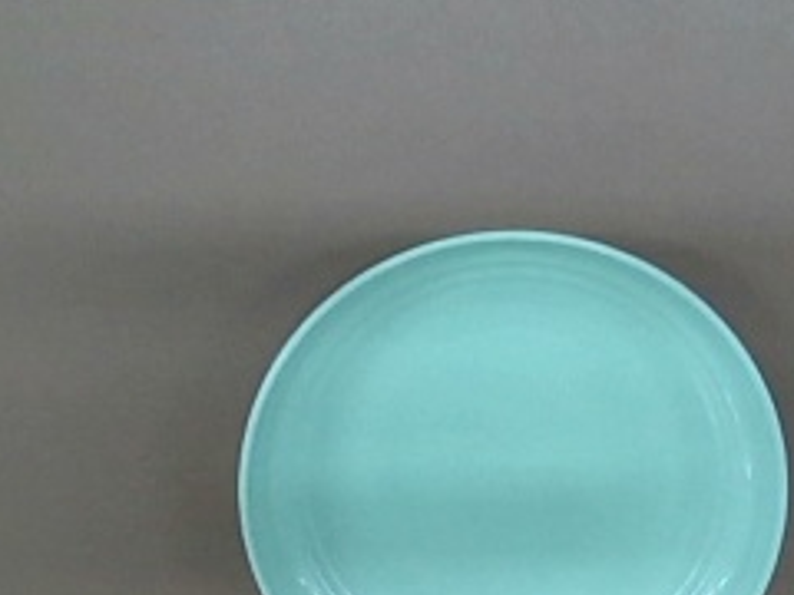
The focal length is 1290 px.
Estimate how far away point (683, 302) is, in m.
0.449
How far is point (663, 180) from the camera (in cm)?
45.7
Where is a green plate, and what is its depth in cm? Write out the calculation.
Location: (517, 451)
Edges: (239, 489), (785, 489)
Apparent span = 785 - 239 = 546 px
Physical span ≈ 19.7 cm
Distance = focal length * physical span / apparent span = 1290 * 19.7 / 546 = 46.5 cm
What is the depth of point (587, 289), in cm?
46.2
